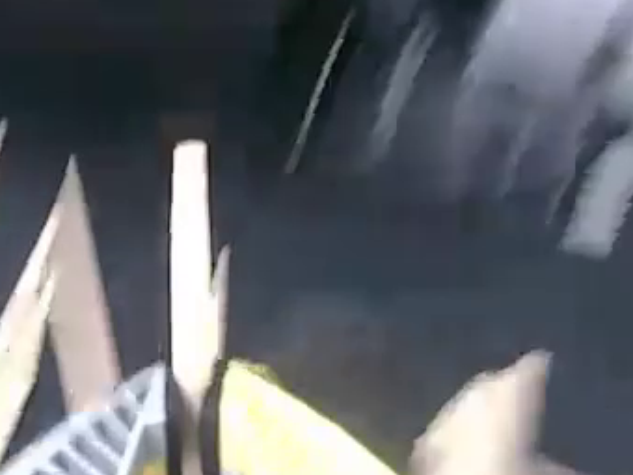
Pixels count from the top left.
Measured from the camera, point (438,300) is 0.447 metres away.
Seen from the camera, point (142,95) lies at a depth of 0.479 metres.
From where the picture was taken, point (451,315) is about 0.443 metres away.
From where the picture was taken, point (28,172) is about 0.421 metres away.
